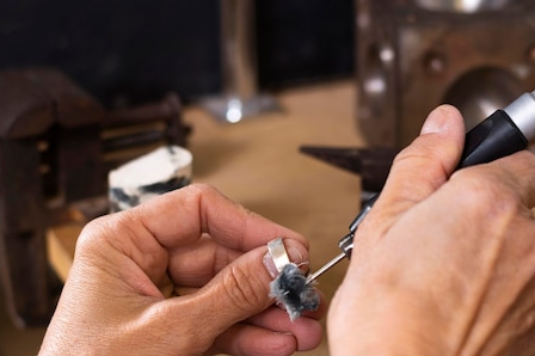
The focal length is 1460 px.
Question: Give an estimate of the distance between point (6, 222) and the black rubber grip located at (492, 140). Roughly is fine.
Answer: Roughly 47cm.

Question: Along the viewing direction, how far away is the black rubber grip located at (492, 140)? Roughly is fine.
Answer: 83cm.

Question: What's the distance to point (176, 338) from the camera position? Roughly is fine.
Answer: The camera is 86cm from point (176, 338).

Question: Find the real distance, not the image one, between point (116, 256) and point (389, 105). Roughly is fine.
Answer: Looks like 39cm.

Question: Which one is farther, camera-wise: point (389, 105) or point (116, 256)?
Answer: I think point (389, 105).

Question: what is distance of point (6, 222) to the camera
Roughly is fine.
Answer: The depth is 115cm.

